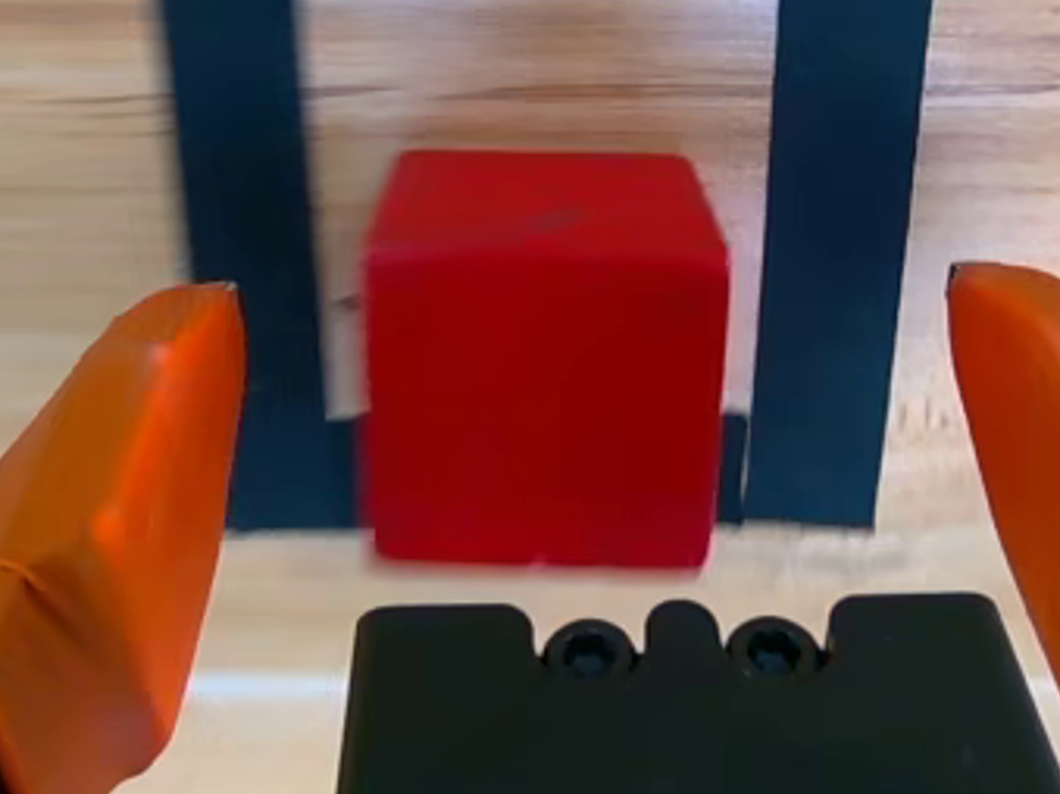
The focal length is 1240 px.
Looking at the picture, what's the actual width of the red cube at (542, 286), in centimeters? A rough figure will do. 4 centimeters
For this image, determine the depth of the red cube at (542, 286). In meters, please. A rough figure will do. 0.13 meters
